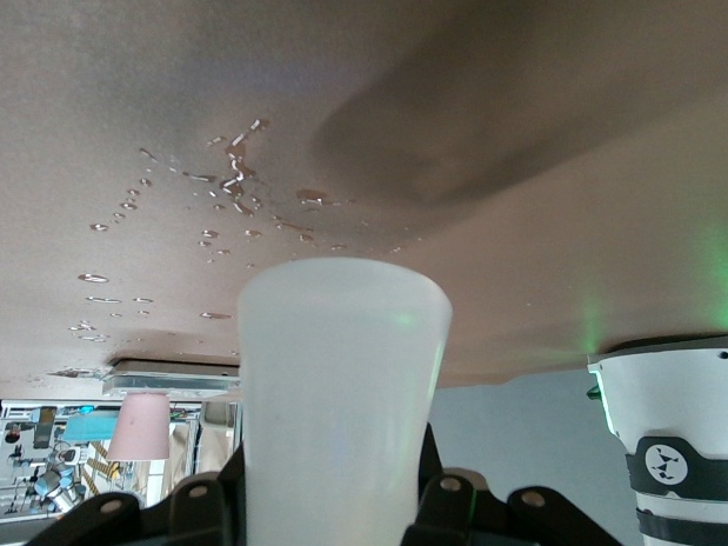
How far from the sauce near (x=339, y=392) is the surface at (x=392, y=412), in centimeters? 1.6 cm.
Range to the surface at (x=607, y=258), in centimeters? 23.3 cm.
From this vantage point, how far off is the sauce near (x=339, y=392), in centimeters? 12.3 cm.
